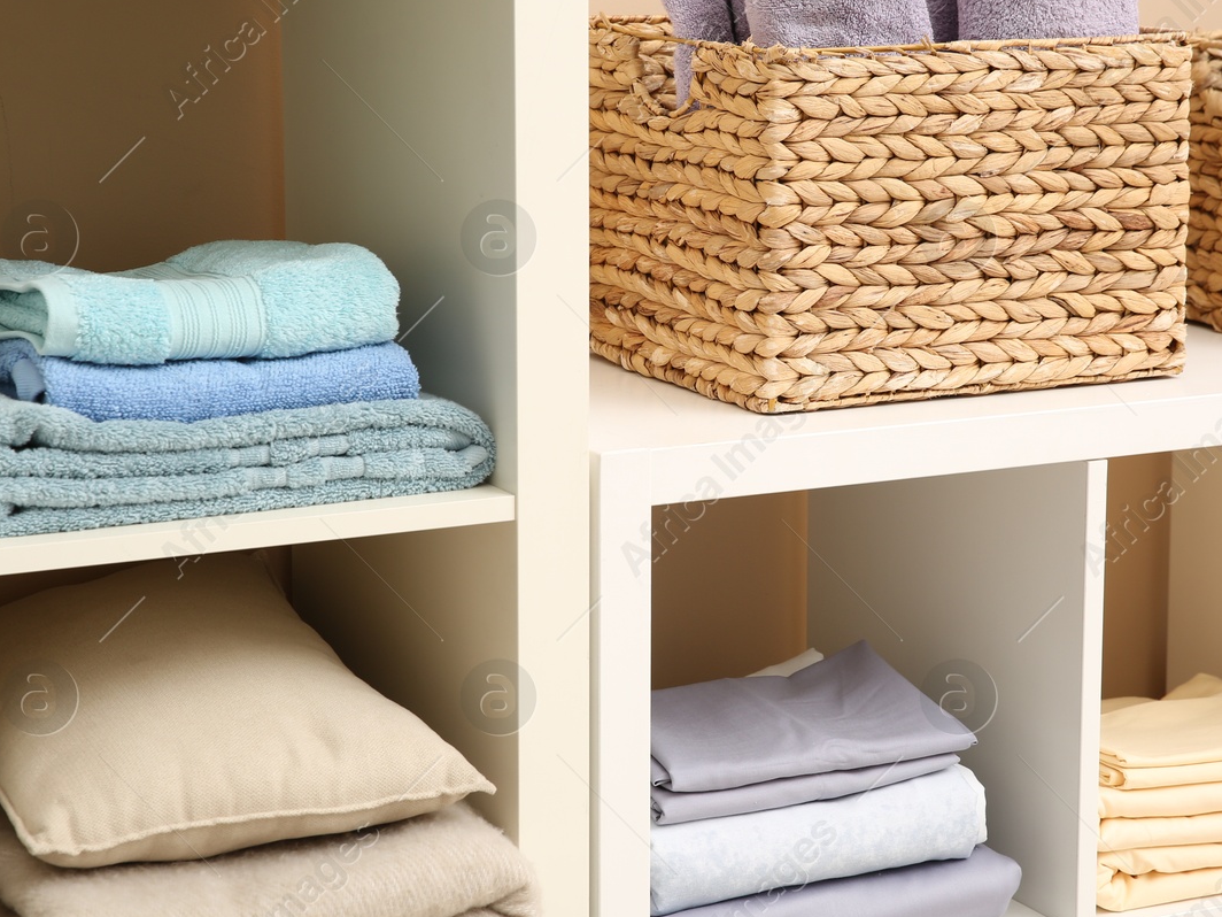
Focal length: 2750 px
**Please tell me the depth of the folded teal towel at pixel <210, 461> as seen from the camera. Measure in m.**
About 1.720 m.

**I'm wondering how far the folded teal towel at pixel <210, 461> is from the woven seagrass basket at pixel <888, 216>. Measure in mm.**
Roughly 526 mm.

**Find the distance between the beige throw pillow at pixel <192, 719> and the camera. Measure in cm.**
Looks like 175.3 cm.

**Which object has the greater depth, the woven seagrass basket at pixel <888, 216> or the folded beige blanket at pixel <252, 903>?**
That would be the woven seagrass basket.

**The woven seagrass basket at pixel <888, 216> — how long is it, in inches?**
close to 17.0 in

